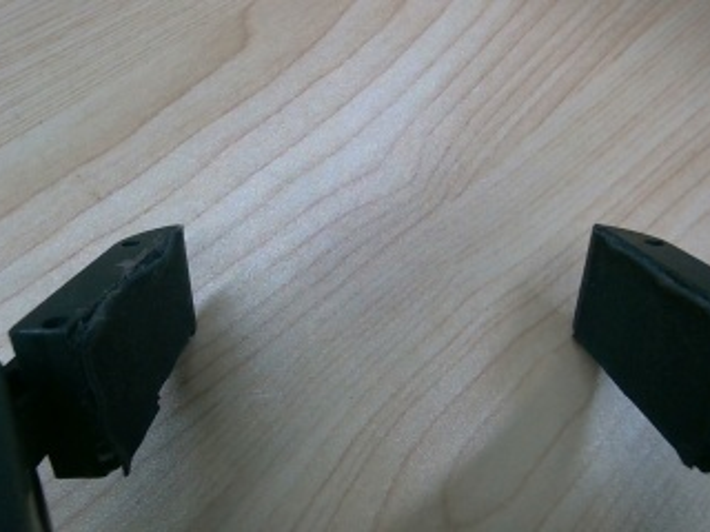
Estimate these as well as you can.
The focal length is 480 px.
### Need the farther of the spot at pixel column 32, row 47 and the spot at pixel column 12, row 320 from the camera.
The spot at pixel column 32, row 47 is farther.

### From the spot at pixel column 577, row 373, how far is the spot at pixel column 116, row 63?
Approximately 0.14 meters.

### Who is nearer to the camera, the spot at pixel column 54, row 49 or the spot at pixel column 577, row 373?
Should be the spot at pixel column 577, row 373.

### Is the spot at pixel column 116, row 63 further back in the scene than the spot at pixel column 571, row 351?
Yes

